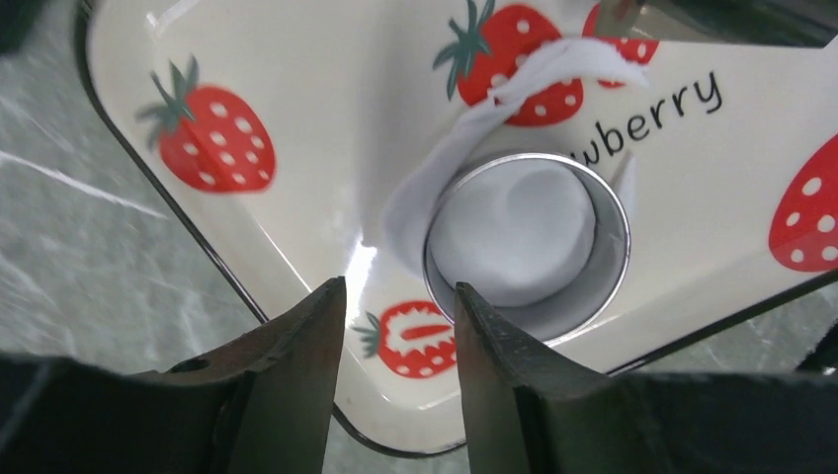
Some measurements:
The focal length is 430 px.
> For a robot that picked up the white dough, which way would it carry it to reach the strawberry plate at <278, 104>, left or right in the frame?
left
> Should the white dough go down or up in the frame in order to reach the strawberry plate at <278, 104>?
up
